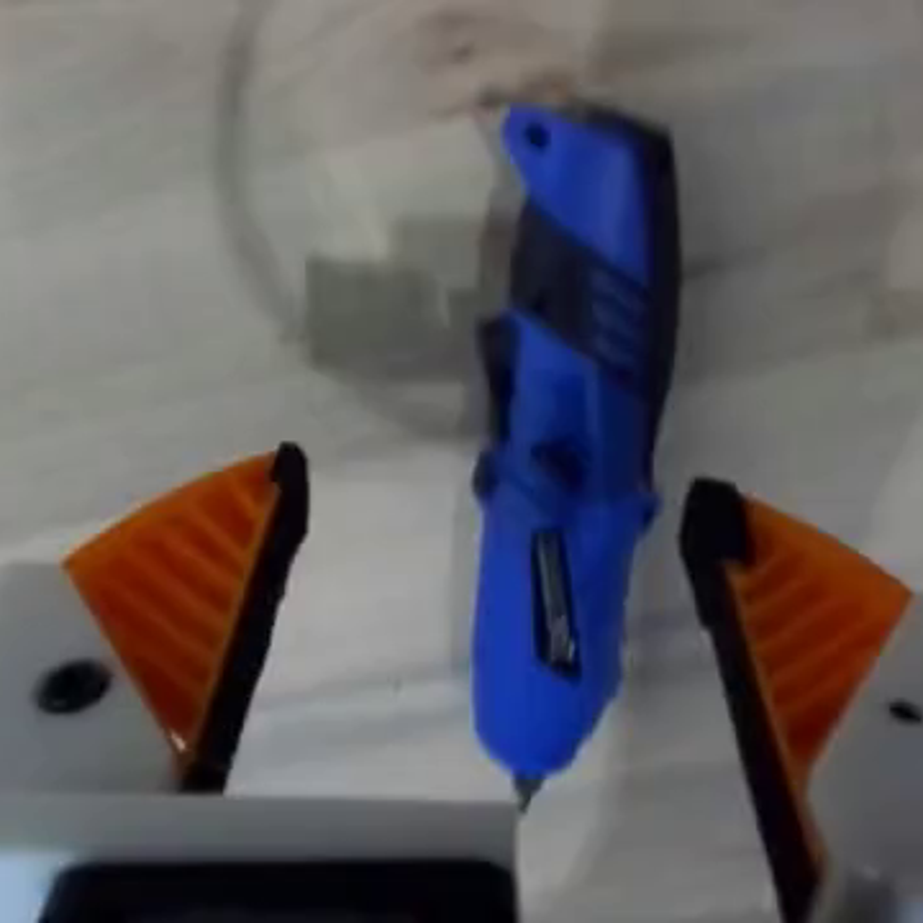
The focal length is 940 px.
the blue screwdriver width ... 4.6 cm.
